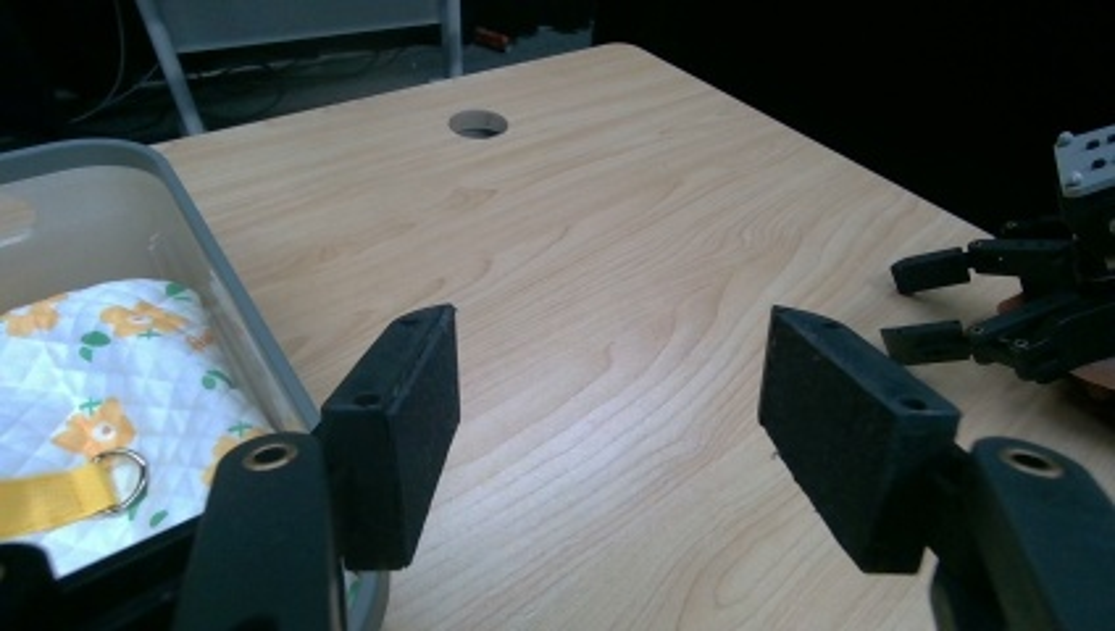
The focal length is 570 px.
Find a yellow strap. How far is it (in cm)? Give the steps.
Pixel: (51, 500)
Edge pixels: (50, 474), (60, 523)
Span in pixels = sqrt((60 - 50)^2 + (523 - 474)^2) = 50 px
Actual span ≈ 1.8 cm
Distance = focal length * actual span / span in pixels = 570 * 1.8 / 50 = 20.5 cm
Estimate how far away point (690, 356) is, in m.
0.32
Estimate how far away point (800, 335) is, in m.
0.09
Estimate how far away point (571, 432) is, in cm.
27.7
